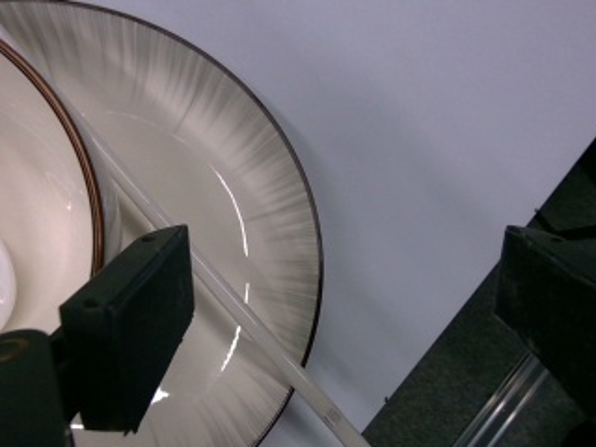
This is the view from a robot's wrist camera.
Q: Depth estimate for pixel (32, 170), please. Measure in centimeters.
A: Roughly 14.0 cm from the viewpoint.
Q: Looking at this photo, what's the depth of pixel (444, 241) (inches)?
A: Somewhere near 7.5 in.
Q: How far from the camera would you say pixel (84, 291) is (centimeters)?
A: Roughly 6.6 cm.
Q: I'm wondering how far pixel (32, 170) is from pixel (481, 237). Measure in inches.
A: It comes to 7.5 in.
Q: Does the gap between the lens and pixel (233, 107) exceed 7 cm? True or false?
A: True
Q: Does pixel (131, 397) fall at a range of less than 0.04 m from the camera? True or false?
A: False
